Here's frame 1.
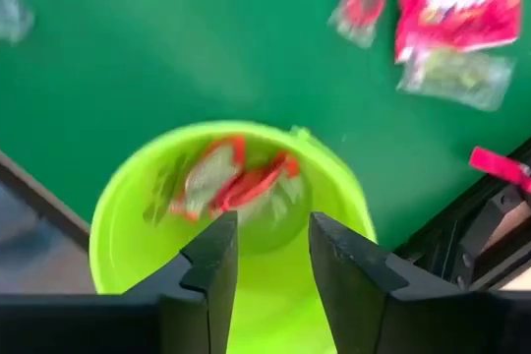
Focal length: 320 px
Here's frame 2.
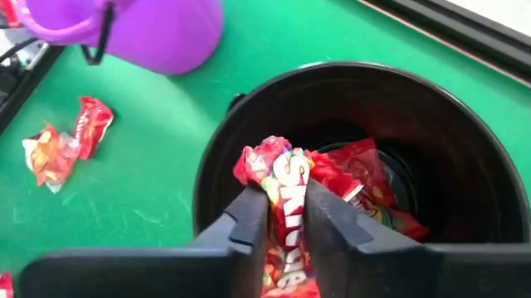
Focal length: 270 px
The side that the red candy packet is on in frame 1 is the right.
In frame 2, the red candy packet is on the left.
